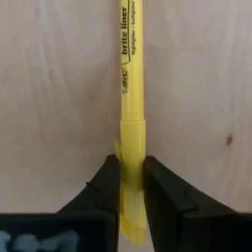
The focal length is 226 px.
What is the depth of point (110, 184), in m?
0.074
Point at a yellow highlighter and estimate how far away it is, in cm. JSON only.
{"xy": [129, 91], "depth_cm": 10.1}
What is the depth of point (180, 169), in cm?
11.7
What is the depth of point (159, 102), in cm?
11.1
